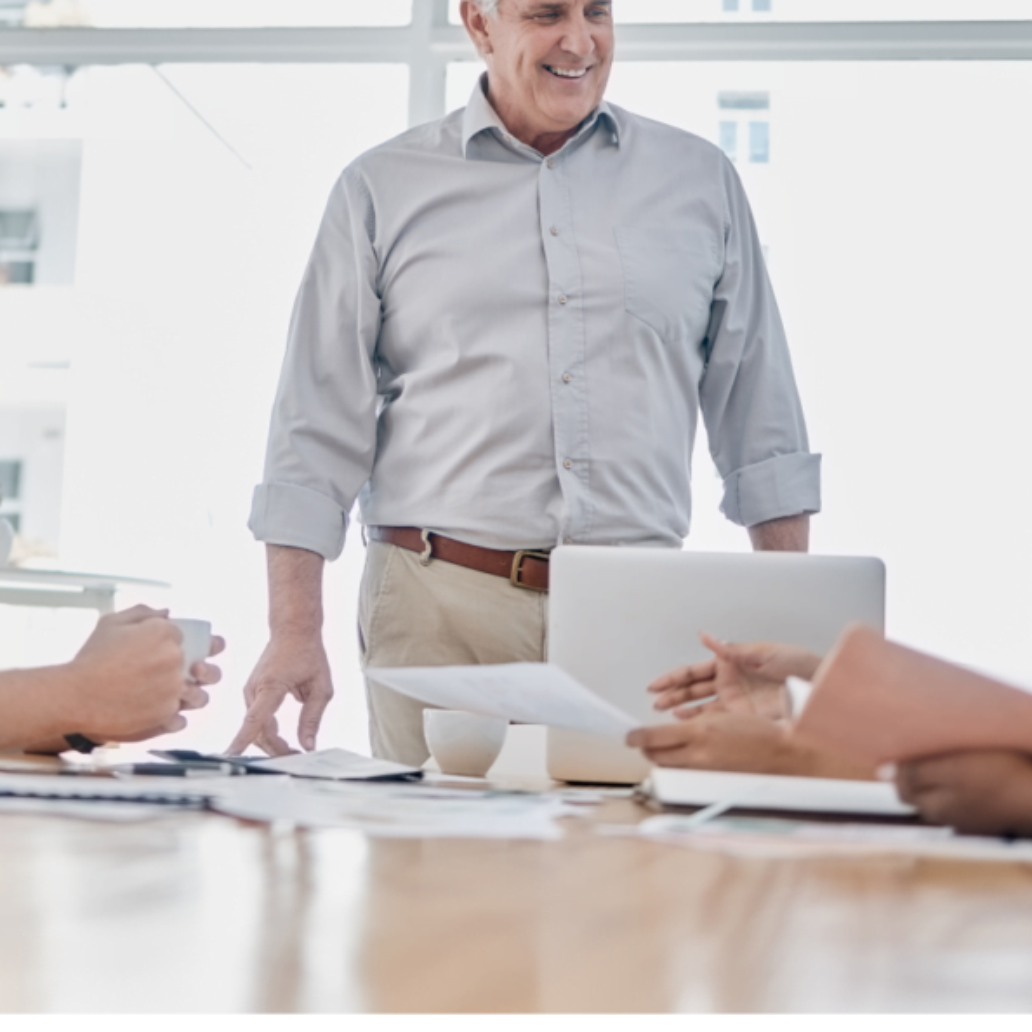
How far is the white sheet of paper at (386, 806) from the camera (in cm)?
108.1
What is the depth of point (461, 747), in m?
1.724
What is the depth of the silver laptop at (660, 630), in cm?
159.6
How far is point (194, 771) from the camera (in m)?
1.391
